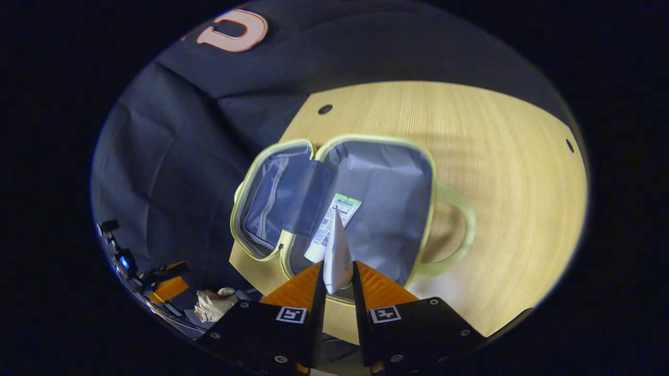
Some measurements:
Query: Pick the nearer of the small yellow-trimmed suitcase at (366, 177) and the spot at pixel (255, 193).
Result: The nearer one is the small yellow-trimmed suitcase at (366, 177).
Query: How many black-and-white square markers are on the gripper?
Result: There are two square markers on the gripper.
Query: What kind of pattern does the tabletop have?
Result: Light wood grain
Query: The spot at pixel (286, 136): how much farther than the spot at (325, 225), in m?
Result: About 0.247 m.
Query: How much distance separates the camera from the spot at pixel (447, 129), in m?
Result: Estimated at 0.286 m.
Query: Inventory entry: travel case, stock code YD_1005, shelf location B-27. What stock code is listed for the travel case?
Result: The travel case's stock code is YD_1005.
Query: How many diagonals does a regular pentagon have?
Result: A regular pentagon has five diagonals.
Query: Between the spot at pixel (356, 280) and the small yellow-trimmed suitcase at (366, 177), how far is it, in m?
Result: I get 0.248 m.
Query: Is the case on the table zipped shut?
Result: No, it's open.
